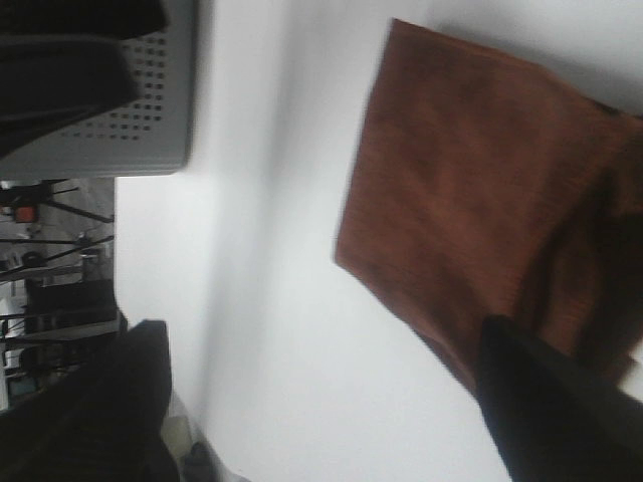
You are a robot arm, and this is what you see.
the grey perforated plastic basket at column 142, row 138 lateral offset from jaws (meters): left: 0.152
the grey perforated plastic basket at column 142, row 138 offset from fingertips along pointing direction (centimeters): 34.7
